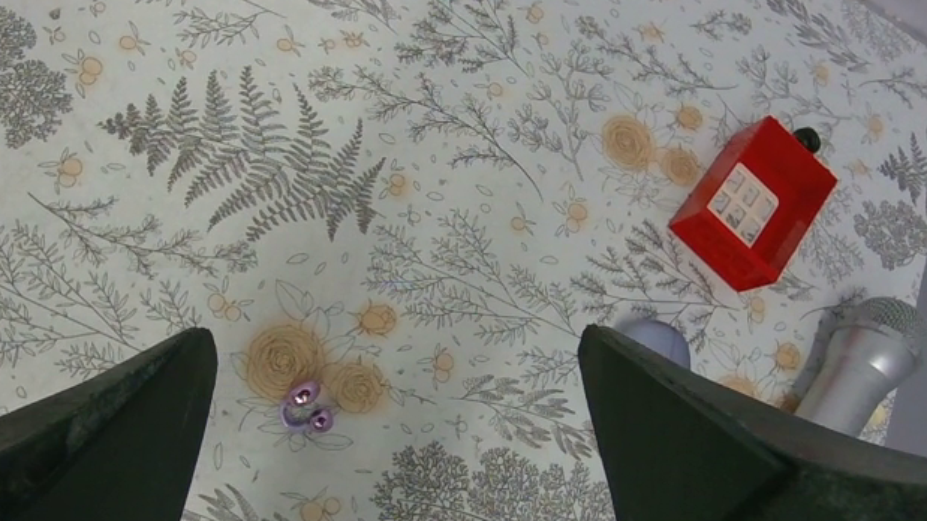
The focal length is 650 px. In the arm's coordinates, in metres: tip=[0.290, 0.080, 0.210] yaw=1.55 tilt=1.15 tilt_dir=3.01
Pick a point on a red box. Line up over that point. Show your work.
Red box: pixel (751, 204)
Going straight down, the gripper lands at: (312, 394)
Gap right in the image ≈ 0.296 m
Gap up in the image ≈ 0.131 m
Image right, in the arm's axes = (cos(yaw), sin(yaw)) = (cos(1.55), sin(1.55)) = (0.021, 1.000)
Image up, in the arm's axes = (-sin(yaw), cos(yaw)) = (-1.000, 0.021)
Move = gap right * image right + gap up * image up = 0.296 * (0.021, 1.000) + 0.131 * (-1.000, 0.021) = (-0.125, 0.299) m
Goal = tip + move = (0.290, 0.080) + (-0.125, 0.299) = (0.165, 0.379) m
Distance to move = sqrt((-0.125)^2 + 0.299^2) = 0.324 m
Already lined up (within 0.02 m)? 0.324 >= 0.02, so no
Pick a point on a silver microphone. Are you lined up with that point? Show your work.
Silver microphone: pixel (860, 363)
Going straight down, the gripper lands at: (312, 394)
Gap right in the image ≈ 0.331 m
Gap up in the image ≈ 0.020 m
Image right, in the arm's axes = (cos(yaw), sin(yaw)) = (cos(1.55), sin(1.55)) = (0.021, 1.000)
Image up, in the arm's axes = (-sin(yaw), cos(yaw)) = (-1.000, 0.021)
Move = gap right * image right + gap up * image up = 0.331 * (0.021, 1.000) + 0.020 * (-1.000, 0.021) = (-0.013, 0.331) m
Goal = tip + move = (0.290, 0.080) + (-0.013, 0.331) = (0.277, 0.411) m
Distance to move = sqrt((-0.013)^2 + 0.331^2) = 0.331 m
Lined up (within 0.02 m)? 0.331 >= 0.02, so no
